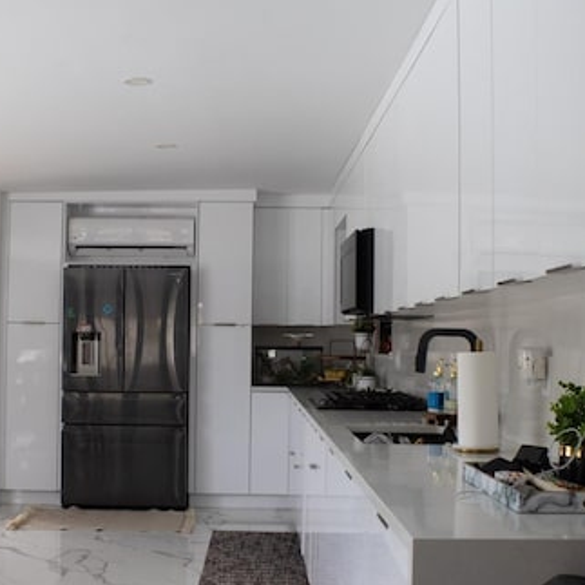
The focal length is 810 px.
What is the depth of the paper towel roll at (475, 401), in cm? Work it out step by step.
Endpoints: (478, 351), (477, 453)
True size ≈ 32.5 cm
Size in the image = √((478 − 477)² + (453 − 351)²) = 102 px
Distance = focal length × true size ÷ size in the image = 810 × 32.5 ÷ 102 = 258.1 cm
